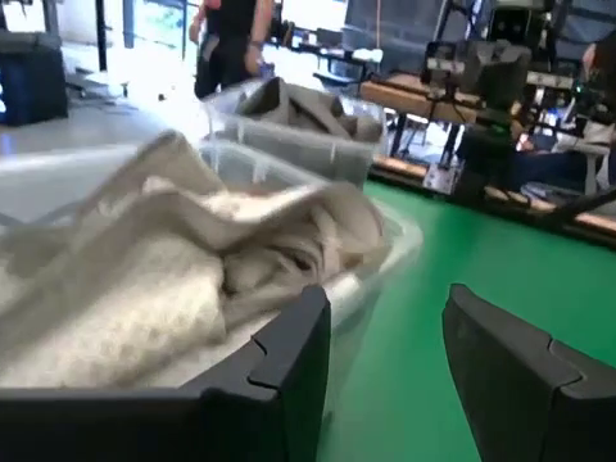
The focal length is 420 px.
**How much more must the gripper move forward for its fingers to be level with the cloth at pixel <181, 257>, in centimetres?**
8.7 centimetres

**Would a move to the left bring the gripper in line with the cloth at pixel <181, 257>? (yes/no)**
yes

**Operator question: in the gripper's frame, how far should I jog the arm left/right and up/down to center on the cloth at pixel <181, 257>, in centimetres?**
left: 9.0 centimetres, down: 2.3 centimetres

